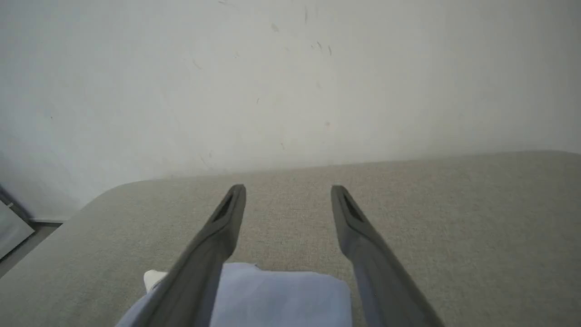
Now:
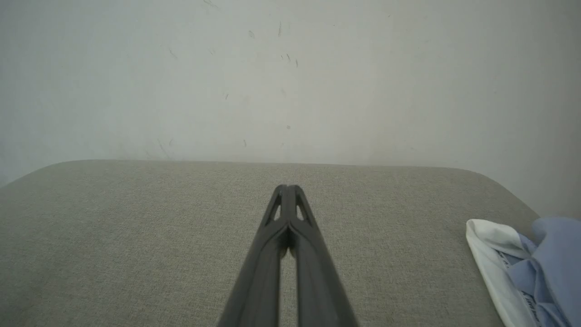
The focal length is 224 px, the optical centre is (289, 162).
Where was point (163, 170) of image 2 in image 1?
[205, 190]
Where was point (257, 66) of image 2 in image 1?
[285, 63]
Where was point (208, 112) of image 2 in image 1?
[241, 120]
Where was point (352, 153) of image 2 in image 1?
[407, 144]
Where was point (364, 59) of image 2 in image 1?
[413, 31]
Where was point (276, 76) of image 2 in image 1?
[308, 70]
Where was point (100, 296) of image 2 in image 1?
out of view
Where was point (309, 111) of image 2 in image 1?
[350, 104]
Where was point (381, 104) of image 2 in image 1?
[440, 82]
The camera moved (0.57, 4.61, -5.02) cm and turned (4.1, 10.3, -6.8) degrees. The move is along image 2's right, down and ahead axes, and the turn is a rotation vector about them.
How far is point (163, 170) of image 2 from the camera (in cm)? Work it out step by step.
Same point in image 1: (205, 190)
Lens distortion: small
Without the rotation = (205, 190) rotated by (-4.1, -10.3, 6.8) degrees = (150, 196)
Parallax in y = 196 - 170 = 26 px
Pixels from centre = 196 - 162 = 34 px
Depth = (focal length * move down - pixels from centre * move ahead) / parallax = (224 * 4.61 - 34 * (-5.02)) / 26 = (1032.64 - (-170.68)) / 26 = 1203.32 / 26 = 46.3 cm
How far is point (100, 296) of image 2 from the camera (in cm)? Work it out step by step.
Same point in image 1: out of view, so can't triangulate
Depth ~ 22.5 cm
